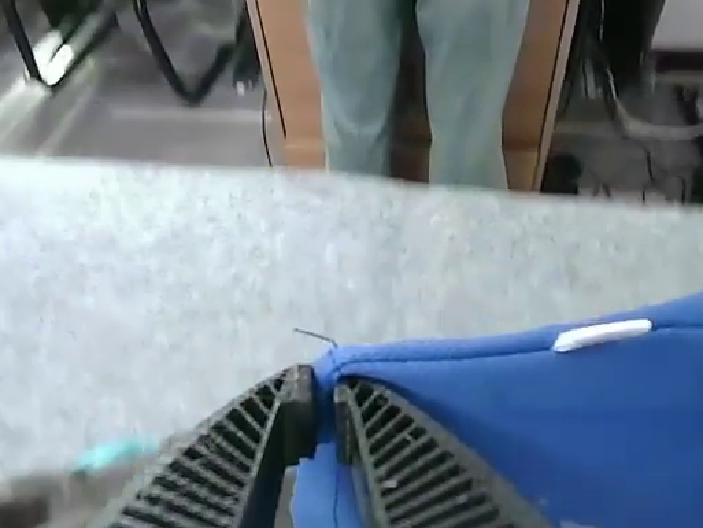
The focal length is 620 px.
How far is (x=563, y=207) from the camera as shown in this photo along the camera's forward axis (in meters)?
0.397

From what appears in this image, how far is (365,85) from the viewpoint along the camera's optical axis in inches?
36.70

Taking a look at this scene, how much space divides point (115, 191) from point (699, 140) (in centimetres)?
143.5

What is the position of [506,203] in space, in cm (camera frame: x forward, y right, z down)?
(40.3, 10.0, -3.9)

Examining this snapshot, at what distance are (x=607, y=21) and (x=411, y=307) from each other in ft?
5.224

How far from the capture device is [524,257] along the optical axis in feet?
1.229

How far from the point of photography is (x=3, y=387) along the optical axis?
348mm

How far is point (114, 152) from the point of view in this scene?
64.04 inches

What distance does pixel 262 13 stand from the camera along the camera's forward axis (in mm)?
1048

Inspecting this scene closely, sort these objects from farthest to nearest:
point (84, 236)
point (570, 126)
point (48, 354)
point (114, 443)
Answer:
point (570, 126) → point (84, 236) → point (48, 354) → point (114, 443)

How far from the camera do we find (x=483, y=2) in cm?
79.6

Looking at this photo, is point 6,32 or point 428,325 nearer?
point 428,325

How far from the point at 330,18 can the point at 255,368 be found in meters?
0.654

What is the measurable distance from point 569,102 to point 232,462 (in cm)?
164.8

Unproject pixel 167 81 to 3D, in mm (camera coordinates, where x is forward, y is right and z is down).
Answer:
(1798, -527, -523)

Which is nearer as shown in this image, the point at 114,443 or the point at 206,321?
the point at 114,443

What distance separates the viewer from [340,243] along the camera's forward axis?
1.283 feet
